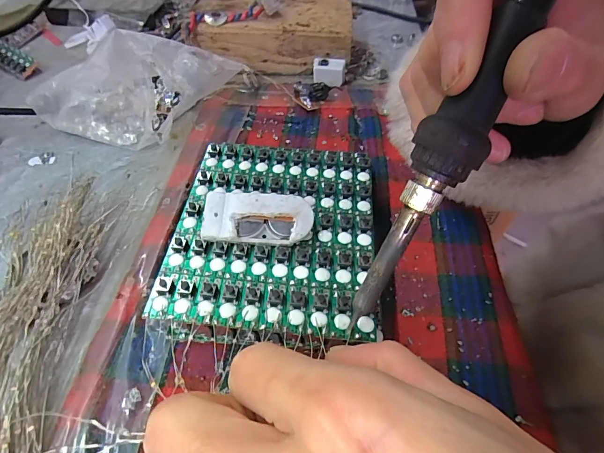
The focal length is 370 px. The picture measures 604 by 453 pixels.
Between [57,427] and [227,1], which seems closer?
[57,427]

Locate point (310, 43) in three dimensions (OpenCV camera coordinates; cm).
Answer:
(0.7, -15.4, 31.3)

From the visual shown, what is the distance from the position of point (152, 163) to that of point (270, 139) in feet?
0.278

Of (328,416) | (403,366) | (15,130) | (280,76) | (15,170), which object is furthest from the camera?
(280,76)

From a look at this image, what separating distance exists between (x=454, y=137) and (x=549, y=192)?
9.2cm

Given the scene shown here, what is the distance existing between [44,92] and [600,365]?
442 millimetres

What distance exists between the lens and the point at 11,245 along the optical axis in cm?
19.8

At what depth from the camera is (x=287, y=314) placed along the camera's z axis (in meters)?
0.154

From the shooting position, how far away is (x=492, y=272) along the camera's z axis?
19.9 centimetres

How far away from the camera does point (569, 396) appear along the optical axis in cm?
26.7

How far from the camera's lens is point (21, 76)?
0.323 m

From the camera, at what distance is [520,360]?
0.171m

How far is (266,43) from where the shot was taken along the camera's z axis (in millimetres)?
314

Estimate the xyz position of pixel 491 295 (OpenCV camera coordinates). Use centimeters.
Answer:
(9.8, 3.5, 19.2)

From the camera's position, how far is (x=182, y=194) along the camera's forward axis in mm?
231

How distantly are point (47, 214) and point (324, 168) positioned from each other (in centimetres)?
15.5

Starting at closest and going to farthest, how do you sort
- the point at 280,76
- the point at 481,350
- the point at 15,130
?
the point at 481,350 → the point at 15,130 → the point at 280,76

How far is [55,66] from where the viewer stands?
1.118 feet

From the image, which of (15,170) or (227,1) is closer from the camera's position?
(15,170)

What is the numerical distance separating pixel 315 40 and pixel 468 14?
230mm

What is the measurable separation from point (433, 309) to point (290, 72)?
24.6 cm

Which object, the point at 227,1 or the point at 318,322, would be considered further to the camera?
the point at 227,1

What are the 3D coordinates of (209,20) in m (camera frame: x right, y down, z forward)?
(-0.077, -0.172, 0.310)
